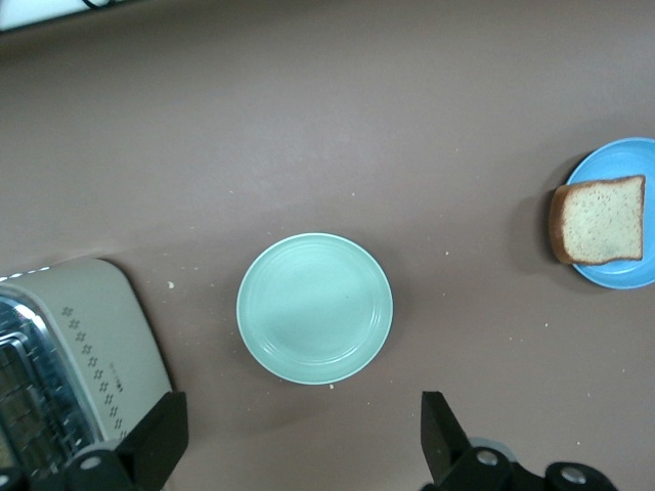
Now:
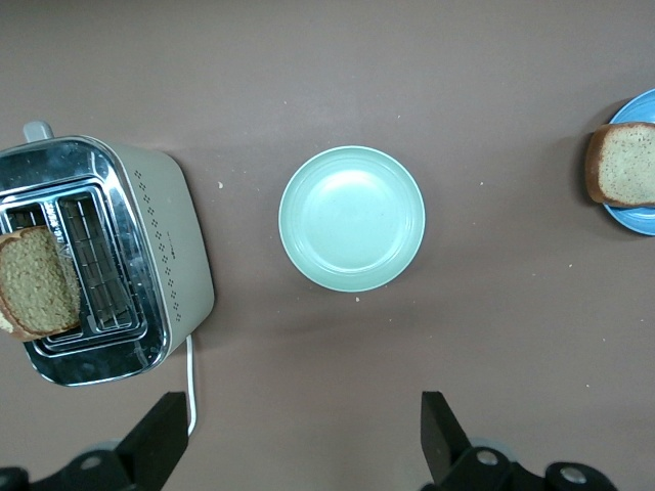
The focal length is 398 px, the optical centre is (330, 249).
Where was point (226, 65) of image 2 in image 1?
[163, 159]
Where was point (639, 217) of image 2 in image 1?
[607, 271]
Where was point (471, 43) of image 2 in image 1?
[419, 112]
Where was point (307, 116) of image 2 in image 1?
[256, 203]
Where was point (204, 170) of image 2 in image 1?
[151, 271]
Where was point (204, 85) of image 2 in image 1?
[141, 182]
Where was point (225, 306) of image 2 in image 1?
[190, 411]
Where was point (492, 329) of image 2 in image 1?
[475, 399]
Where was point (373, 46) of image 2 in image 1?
[318, 125]
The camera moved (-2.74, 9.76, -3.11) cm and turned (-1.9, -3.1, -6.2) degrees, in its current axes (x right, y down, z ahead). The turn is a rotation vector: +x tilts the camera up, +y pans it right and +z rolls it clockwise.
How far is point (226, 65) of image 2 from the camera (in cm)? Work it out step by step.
Match in image 1: (163, 159)
Lens distortion: small
Without the rotation = (163, 159) rotated by (1.9, 3.1, 6.2) degrees = (198, 131)
Parallax in y = 131 - 65 = 66 px
Pixels from centre = 131 - 249 = -118 px
Depth = (focal length * move down - pixels from centre * move ahead) / parallax = (398 * 9.76 - (-118) * (-3.11)) / 66 = (3884.48 - 366.98) / 66 = 3517.5 / 66 = 53.3 cm
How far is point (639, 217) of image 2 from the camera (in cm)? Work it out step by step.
Match in image 1: (607, 271)
Lens distortion: small
Without the rotation = (607, 271) rotated by (1.9, 3.1, 6.2) degrees = (636, 291)
Parallax in y = 291 - 217 = 74 px
Pixels from centre = 291 - 249 = 42 px
Depth = (focal length * move down - pixels from centre * move ahead) / parallax = (398 * 9.76 - 42 * (-3.11)) / 74 = (3884.48 - (-130.62)) / 74 = 4015.1 / 74 = 54.3 cm
